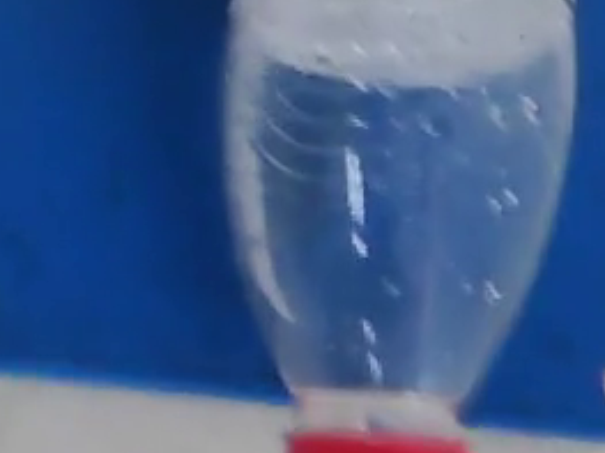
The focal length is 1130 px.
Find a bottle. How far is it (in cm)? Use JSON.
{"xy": [401, 95], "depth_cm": 19.2}
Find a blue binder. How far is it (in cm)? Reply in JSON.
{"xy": [49, 166], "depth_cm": 21.9}
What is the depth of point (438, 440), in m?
0.19
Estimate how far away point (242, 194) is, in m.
0.20
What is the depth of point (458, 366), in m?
0.19
